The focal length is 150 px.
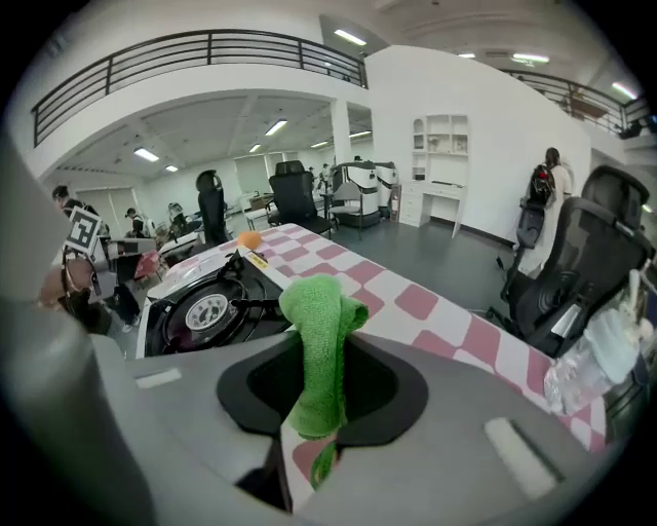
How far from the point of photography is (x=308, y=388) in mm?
77

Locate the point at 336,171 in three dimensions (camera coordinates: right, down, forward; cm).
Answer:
(14.1, -139.1, 233.8)

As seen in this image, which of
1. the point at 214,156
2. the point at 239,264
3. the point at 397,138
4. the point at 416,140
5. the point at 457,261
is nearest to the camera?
the point at 239,264

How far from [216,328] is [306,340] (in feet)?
0.505

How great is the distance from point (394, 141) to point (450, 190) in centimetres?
150.7

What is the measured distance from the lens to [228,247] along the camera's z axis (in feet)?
1.854

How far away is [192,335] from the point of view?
143mm

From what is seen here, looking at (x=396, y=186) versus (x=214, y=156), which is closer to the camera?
(x=396, y=186)

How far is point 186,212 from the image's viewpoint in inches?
184.18

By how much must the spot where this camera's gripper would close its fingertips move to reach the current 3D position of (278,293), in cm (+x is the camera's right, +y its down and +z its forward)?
(-5.9, -0.3, 9.3)

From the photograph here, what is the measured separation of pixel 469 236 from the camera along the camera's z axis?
2.009m

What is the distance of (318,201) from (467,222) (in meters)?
2.575

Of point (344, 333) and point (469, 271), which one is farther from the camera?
point (469, 271)

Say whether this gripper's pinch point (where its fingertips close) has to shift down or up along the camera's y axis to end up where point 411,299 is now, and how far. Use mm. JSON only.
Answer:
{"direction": "down", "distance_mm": 31}

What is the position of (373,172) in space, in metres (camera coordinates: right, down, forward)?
(0.719, -1.329, 2.217)

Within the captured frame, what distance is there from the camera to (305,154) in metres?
5.631

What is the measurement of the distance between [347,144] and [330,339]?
3.347 m

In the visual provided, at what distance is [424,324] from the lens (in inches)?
8.85

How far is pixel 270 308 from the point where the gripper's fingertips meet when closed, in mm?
90

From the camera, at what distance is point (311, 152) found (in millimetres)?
5604

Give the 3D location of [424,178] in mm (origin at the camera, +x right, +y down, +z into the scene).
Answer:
(1745, -1407, 2350)

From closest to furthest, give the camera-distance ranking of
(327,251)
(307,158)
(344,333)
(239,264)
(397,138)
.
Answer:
(344,333)
(239,264)
(327,251)
(397,138)
(307,158)

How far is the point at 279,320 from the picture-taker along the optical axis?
16.8 cm

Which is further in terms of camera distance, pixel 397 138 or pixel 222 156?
pixel 222 156

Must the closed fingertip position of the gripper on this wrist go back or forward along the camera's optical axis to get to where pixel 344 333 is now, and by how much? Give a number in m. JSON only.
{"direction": "back", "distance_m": 0.024}

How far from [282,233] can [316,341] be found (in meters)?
0.596

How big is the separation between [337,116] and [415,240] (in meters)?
2.644
